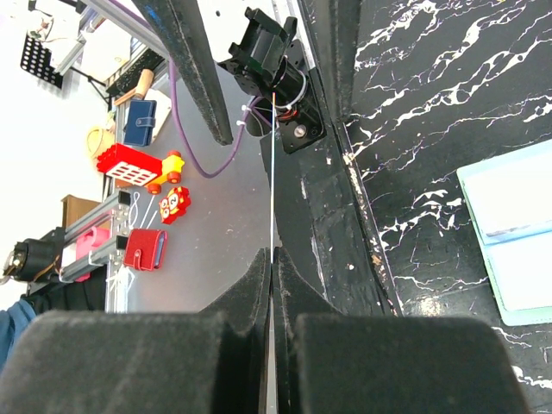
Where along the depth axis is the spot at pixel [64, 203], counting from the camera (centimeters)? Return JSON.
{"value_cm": 212.9}
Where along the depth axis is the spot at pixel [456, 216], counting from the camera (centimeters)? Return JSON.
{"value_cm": 34.9}
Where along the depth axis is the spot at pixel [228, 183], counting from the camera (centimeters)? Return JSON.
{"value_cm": 57.6}
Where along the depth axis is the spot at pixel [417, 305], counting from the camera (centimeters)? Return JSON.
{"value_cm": 35.0}
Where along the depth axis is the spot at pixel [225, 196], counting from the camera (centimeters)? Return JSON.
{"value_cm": 57.2}
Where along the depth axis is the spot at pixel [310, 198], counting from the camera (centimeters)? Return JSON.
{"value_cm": 46.7}
